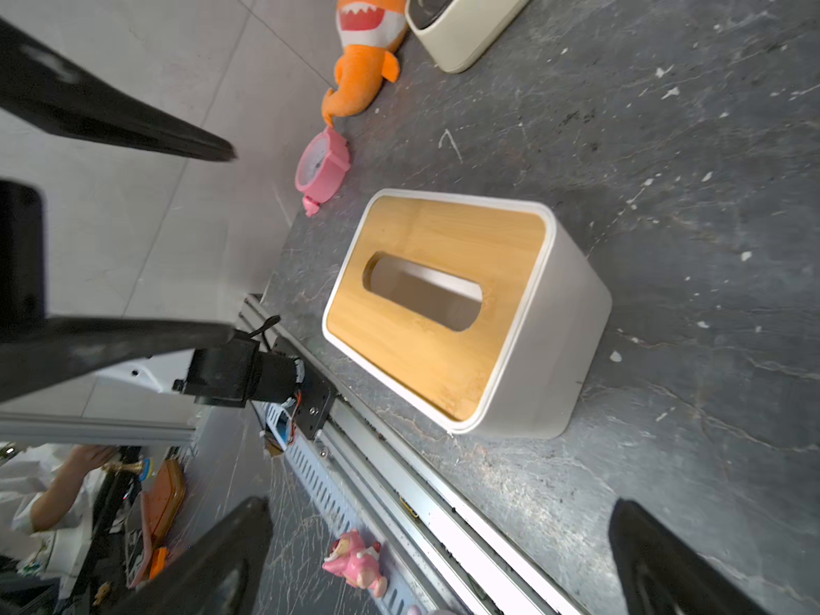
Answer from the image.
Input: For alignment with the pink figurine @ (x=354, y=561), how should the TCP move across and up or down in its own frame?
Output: left 83 mm, down 234 mm
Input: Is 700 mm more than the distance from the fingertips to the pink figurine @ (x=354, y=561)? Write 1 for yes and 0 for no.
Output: 1
